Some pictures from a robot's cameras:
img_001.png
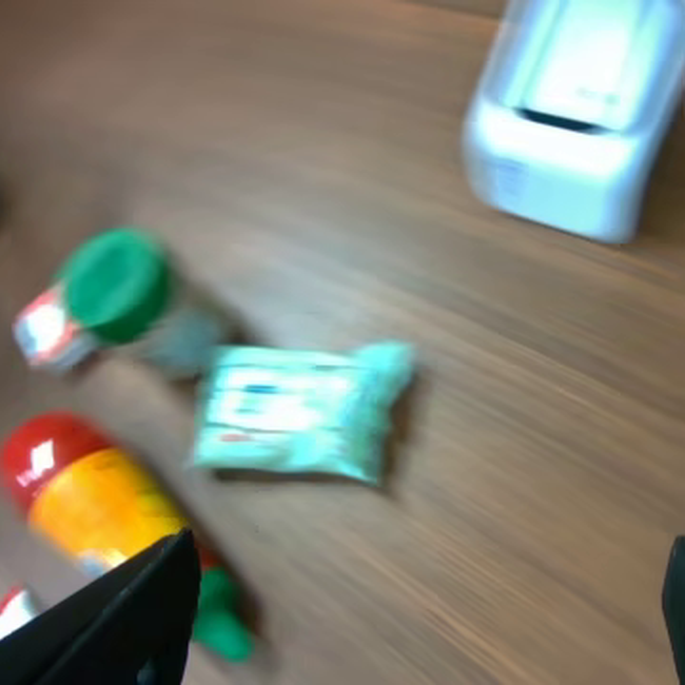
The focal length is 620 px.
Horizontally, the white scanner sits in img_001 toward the right.
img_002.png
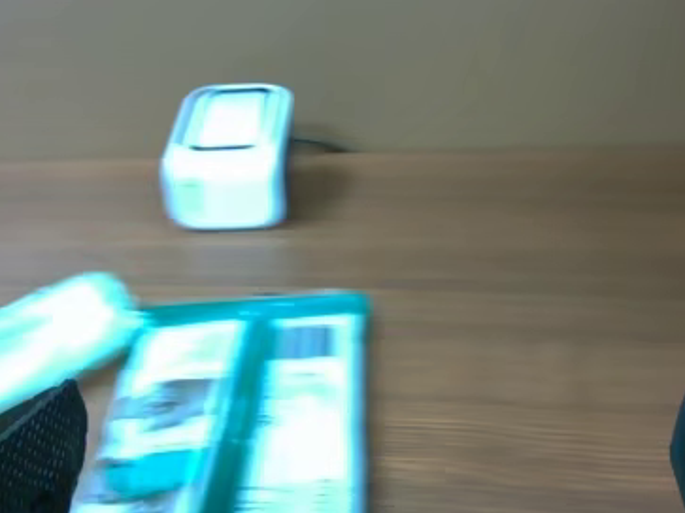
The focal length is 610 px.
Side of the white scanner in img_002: left.
